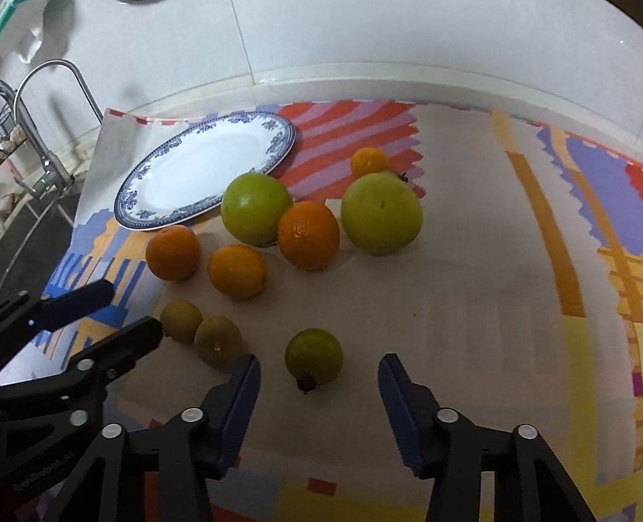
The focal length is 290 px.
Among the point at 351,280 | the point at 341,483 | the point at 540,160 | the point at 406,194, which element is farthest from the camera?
the point at 540,160

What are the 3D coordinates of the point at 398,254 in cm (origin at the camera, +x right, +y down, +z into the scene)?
(4.9, -0.4, 18.1)

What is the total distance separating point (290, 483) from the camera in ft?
0.35

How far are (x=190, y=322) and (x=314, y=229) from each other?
0.295 ft

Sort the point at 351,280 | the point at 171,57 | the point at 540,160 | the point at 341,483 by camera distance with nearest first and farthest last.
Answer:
the point at 341,483 < the point at 351,280 < the point at 540,160 < the point at 171,57

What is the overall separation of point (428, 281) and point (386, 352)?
52mm

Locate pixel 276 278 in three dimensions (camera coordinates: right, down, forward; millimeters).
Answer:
(-29, 11, 182)

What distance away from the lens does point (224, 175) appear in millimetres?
264

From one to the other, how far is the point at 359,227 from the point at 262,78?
30.9 centimetres

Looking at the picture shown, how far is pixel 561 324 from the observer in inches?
5.18

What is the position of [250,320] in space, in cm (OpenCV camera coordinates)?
(-4.3, 3.5, 16.6)

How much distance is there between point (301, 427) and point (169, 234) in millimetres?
147

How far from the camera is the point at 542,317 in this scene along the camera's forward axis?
138 mm

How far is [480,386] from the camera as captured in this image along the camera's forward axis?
122 mm

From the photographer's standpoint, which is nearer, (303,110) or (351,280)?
(351,280)

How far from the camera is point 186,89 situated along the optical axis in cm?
35.2

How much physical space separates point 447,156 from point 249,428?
10.70 inches

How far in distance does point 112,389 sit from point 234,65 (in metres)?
0.40

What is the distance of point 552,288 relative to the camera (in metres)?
0.15

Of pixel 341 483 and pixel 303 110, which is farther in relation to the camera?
pixel 303 110

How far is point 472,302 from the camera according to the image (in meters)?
0.15

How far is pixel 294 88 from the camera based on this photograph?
1.062 ft

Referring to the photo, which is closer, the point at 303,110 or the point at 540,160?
the point at 540,160
